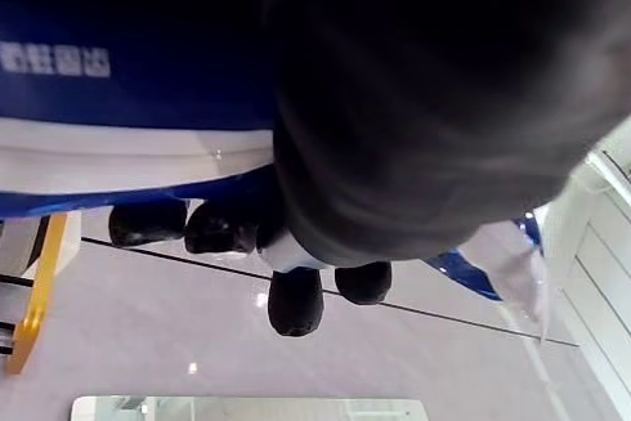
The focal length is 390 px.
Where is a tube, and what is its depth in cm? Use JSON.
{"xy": [53, 122], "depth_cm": 6.6}
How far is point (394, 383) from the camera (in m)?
0.687
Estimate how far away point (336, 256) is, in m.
0.095
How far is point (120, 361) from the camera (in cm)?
44.0
